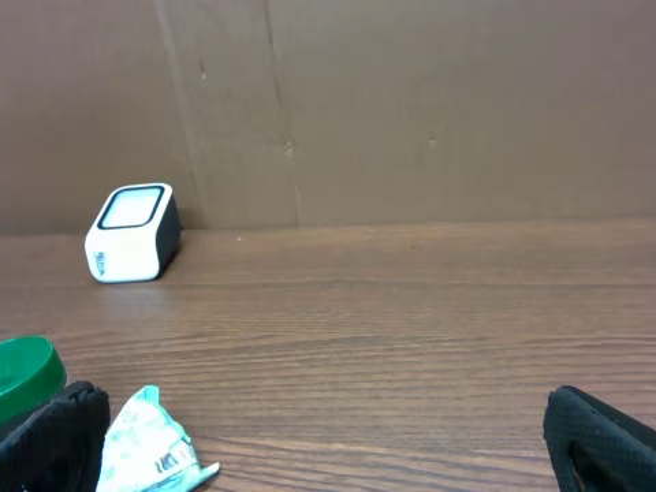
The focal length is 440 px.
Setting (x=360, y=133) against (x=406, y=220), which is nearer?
(x=360, y=133)

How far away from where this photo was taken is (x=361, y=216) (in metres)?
0.640

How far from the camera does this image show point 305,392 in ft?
1.161

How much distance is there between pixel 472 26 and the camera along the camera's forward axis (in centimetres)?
51.2

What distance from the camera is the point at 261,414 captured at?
1.109 ft

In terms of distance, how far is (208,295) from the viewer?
0.507 meters

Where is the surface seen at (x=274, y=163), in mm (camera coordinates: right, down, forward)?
(-76, -117, 628)

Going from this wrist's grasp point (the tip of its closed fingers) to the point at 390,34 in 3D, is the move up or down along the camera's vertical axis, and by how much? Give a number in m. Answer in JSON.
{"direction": "up", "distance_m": 0.289}

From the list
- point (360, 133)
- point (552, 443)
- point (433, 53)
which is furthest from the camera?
point (360, 133)

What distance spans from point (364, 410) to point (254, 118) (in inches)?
16.66

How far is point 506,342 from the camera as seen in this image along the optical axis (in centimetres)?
38.0

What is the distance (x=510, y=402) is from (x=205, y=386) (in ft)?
0.793

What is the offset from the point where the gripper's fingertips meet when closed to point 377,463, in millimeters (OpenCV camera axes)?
(31, 108, 193)

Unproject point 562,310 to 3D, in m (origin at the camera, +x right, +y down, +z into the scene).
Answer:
(0.220, 0.061, 0.412)

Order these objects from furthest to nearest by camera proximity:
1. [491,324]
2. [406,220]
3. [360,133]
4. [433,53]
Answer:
[406,220]
[360,133]
[433,53]
[491,324]

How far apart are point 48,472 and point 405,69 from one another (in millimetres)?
553

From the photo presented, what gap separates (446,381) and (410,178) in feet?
1.067

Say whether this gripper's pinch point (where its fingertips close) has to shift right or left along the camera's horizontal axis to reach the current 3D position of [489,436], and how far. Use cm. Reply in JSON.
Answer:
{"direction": "right", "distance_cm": 10.8}

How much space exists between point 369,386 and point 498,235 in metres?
0.311

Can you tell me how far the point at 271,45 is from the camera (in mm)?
559

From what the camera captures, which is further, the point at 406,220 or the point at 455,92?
the point at 406,220

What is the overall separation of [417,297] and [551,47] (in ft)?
1.091

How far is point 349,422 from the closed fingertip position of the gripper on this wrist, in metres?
0.245

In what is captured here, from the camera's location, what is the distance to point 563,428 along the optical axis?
0.088 m

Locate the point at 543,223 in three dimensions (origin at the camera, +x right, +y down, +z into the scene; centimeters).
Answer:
(28.6, -3.0, 58.3)

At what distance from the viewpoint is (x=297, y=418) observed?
33.0cm

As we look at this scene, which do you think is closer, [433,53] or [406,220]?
[433,53]
